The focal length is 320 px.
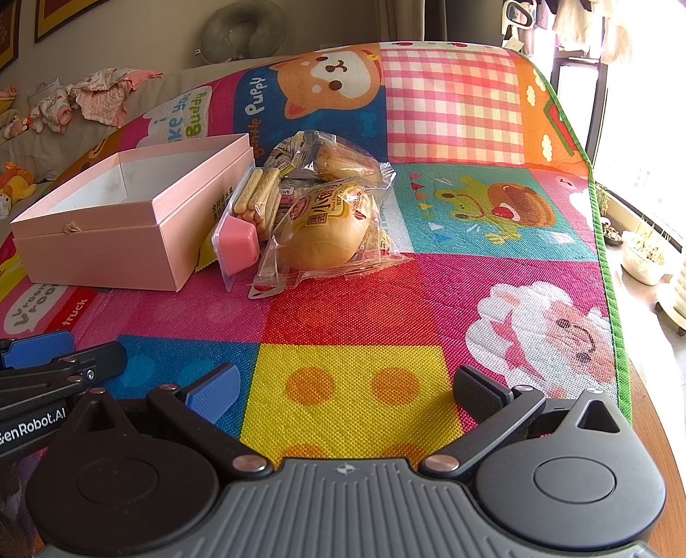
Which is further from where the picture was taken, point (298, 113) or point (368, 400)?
point (298, 113)

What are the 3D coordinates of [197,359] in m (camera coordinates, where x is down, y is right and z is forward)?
(0.043, -0.079, 0.161)

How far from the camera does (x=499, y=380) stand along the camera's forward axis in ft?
0.492

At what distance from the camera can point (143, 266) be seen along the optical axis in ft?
0.637

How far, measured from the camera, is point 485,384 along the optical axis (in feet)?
0.337

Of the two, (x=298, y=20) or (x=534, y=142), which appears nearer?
(x=534, y=142)

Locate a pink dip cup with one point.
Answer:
[238, 244]

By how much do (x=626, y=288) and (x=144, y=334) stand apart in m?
1.675

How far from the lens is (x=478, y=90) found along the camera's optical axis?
36.4 cm

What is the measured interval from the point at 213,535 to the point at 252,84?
47.2 centimetres

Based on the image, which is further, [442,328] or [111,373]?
[442,328]

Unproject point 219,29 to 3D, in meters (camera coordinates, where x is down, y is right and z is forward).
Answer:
(-0.905, -0.448, 0.862)

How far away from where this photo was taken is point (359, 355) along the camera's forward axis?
167mm

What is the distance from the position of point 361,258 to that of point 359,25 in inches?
46.31

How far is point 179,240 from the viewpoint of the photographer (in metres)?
0.201

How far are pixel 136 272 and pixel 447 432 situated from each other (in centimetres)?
21.7

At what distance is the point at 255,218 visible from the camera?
0.218 meters

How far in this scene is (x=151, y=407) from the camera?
0.074 m
